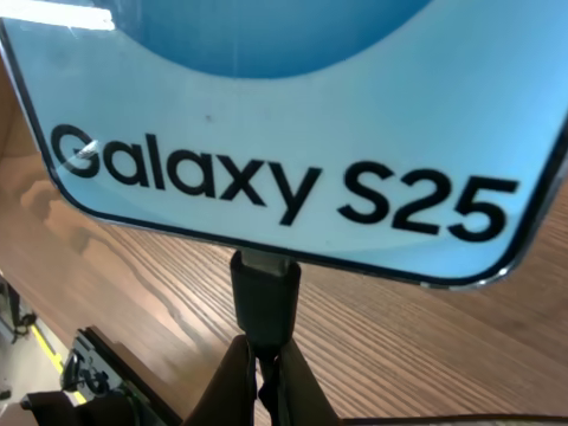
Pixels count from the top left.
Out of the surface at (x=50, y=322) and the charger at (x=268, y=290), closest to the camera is the charger at (x=268, y=290).
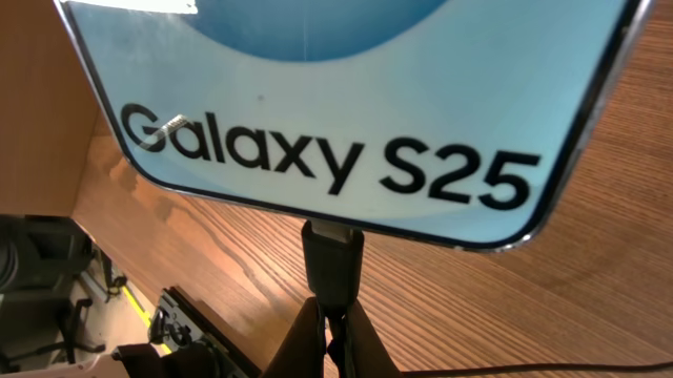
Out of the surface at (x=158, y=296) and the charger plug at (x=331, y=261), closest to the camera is the charger plug at (x=331, y=261).
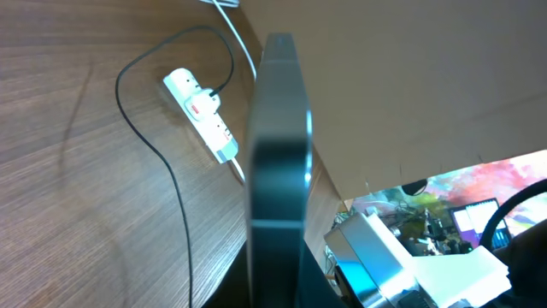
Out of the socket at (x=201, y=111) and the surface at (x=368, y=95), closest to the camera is the socket at (x=201, y=111).
